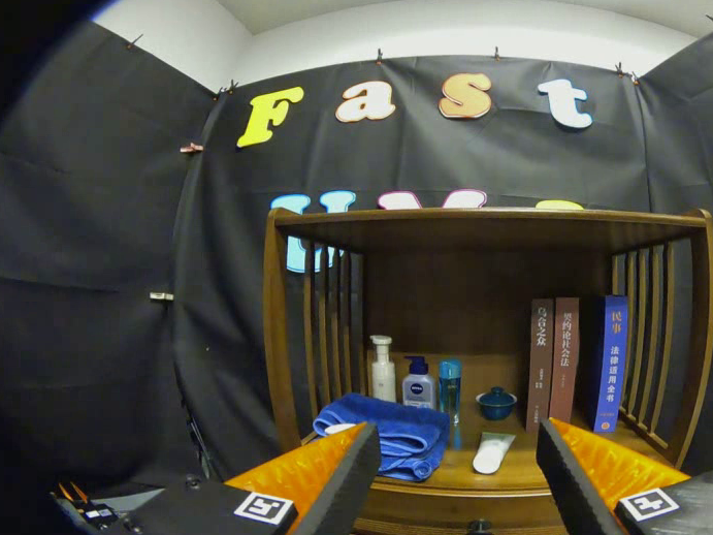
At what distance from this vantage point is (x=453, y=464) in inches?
15.01

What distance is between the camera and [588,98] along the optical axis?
946mm

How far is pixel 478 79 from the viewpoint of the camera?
43.07 inches

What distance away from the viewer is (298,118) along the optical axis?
1316 millimetres

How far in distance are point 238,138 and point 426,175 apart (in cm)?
92.2

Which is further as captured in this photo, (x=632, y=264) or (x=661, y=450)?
(x=632, y=264)

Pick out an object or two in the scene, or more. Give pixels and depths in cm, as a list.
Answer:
- tabletop (512, 470): 33.6 cm
- blue towel (398, 437): 39.8 cm
- drawer (460, 512): 30.1 cm

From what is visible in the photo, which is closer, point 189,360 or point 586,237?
point 586,237

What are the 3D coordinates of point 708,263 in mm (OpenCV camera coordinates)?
(392, -16, 229)

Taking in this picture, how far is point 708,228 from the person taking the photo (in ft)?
0.76

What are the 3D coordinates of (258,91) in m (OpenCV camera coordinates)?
(-0.566, -0.991, 1.439)

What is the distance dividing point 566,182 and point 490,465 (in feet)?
3.35

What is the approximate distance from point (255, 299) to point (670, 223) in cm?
125.3

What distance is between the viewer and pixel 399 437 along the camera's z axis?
15.65 inches

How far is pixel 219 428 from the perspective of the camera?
1331 mm

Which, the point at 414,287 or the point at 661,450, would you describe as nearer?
the point at 661,450

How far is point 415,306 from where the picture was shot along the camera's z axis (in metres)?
0.71

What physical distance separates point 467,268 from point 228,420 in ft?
4.30
